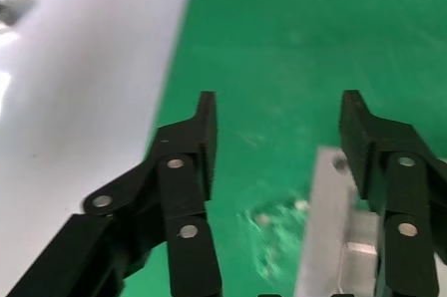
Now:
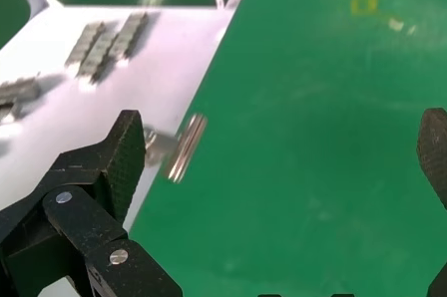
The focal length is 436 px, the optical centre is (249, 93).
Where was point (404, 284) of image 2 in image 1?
out of view
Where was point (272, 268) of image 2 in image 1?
[349, 33]
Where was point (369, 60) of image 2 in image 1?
out of view
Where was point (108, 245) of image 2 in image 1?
on the gripper
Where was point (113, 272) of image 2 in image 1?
on the gripper
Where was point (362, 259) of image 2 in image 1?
out of view
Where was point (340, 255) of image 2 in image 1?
[427, 6]
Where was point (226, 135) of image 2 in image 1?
out of view
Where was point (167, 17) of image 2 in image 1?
out of view
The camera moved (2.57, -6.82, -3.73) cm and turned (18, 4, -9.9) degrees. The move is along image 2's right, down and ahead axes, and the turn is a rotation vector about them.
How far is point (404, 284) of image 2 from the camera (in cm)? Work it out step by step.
Match in image 1: out of view, so can't triangulate
Estimated depth ≈ 29.8 cm
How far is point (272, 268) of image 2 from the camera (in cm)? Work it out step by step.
Match in image 1: (349, 33)
Lens distortion: small
Corrected for the turn = (349, 33) rotated by (-18, -4, 9.9) degrees = (315, 186)
Disparity in y = 186 - 268 = -82 px
Pixels from centre = 186 - 93 = 93 px
Depth = (focal length · move down - pixels from centre · move ahead) / disparity = (436 · (-6.82) - 93 · (-3.73)) / (-82) = (-2973.52 - (-346.89)) / (-82) = -2626.63 / (-82) = 32.0 cm
